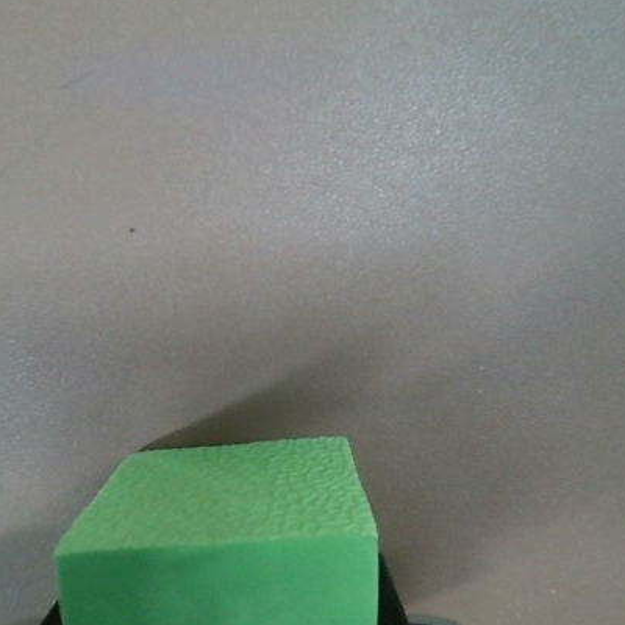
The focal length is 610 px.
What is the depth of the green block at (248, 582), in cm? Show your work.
True size ≈ 5.8 cm
Edges: (60, 582), (377, 582)
Size in pixels = 377 − 60 = 317 px
Depth = focal length × true size ÷ size in pixels = 610 × 5.8 ÷ 317 = 11.2 cm
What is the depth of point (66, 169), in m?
0.161
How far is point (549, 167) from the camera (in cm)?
15.7
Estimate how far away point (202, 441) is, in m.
0.172
